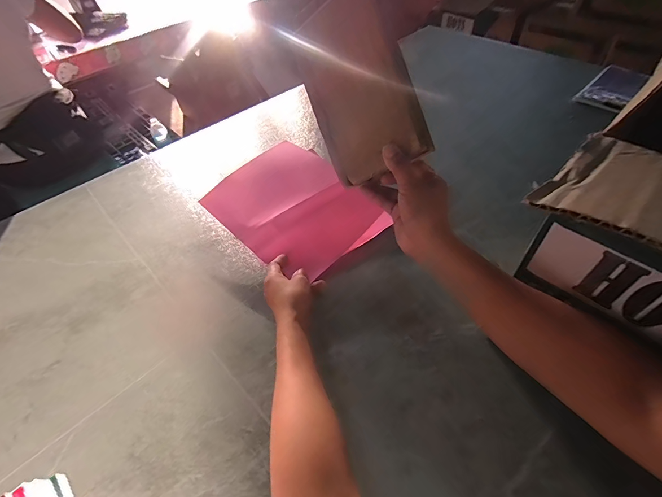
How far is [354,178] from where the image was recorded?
40.5 cm

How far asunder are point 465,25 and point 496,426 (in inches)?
83.48

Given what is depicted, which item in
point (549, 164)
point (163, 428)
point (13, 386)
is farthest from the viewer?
point (549, 164)

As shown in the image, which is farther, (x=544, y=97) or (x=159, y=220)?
(x=544, y=97)

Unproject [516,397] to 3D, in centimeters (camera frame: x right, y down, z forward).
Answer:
(21.6, 17.4, 39.5)

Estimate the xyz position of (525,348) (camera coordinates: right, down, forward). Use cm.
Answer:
(17.8, 9.2, 31.2)

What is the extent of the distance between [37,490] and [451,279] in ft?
1.22

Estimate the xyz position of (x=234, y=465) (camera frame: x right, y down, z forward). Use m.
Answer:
(-0.108, 0.241, 0.379)

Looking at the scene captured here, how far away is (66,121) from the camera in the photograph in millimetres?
1093

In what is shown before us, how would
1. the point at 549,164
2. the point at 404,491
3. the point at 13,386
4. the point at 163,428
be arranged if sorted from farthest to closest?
the point at 549,164, the point at 13,386, the point at 163,428, the point at 404,491

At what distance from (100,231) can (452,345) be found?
2.088ft

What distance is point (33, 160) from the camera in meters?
1.08

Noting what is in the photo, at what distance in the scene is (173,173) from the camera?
717mm

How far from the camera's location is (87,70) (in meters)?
1.36

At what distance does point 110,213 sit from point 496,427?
2.398 ft

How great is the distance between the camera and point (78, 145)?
3.689 ft

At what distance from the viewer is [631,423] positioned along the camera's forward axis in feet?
0.84

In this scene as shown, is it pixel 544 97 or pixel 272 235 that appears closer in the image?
pixel 272 235

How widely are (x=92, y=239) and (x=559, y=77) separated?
1188mm

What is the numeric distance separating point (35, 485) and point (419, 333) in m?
0.40

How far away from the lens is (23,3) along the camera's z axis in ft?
3.19

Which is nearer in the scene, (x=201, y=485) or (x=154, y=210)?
(x=201, y=485)

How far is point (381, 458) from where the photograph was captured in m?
0.37
